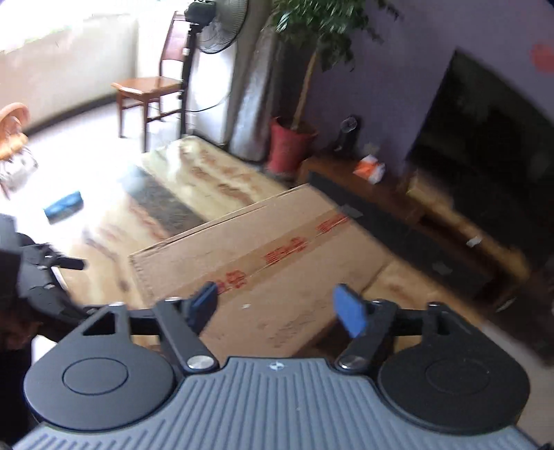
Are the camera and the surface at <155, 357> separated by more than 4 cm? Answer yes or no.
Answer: yes
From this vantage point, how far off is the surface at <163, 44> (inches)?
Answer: 56.4 in
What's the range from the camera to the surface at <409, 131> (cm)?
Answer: 131.4 cm
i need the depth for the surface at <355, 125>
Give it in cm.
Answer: 127.5 cm
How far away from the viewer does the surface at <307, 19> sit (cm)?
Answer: 79.1 cm
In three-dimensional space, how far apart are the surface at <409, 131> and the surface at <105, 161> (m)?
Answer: 1.934 m
